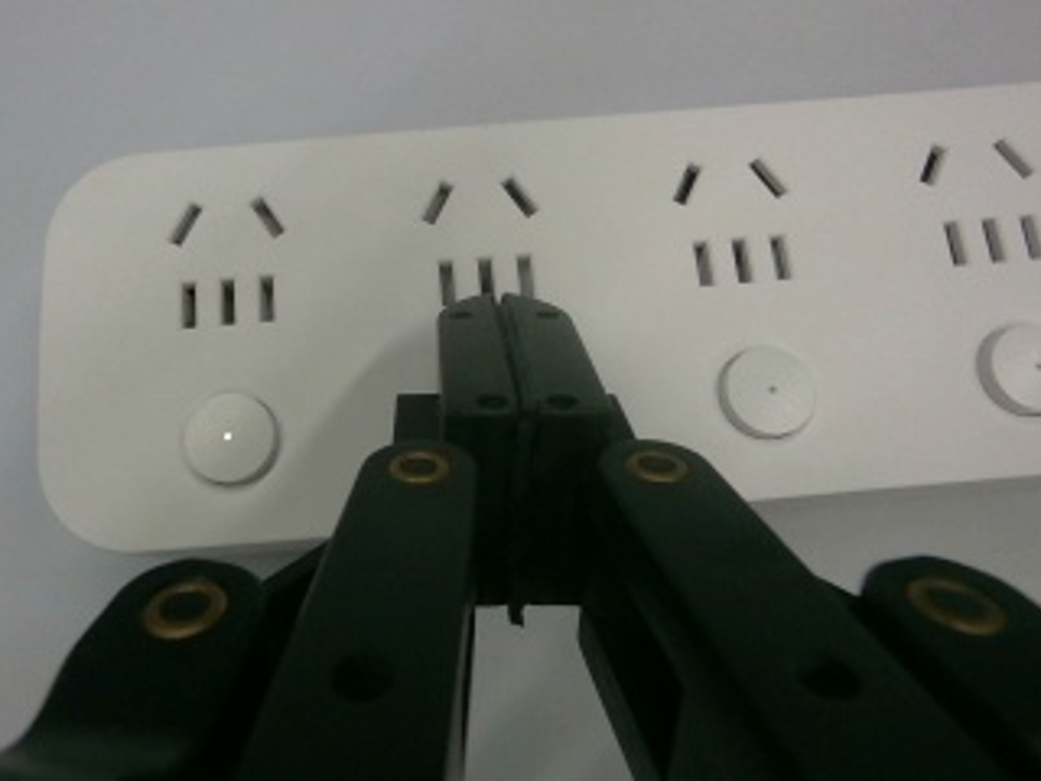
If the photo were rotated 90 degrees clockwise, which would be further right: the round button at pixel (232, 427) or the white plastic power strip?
The white plastic power strip
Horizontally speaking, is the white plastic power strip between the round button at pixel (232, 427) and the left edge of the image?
No
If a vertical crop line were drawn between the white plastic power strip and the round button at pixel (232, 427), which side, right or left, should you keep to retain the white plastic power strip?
Right
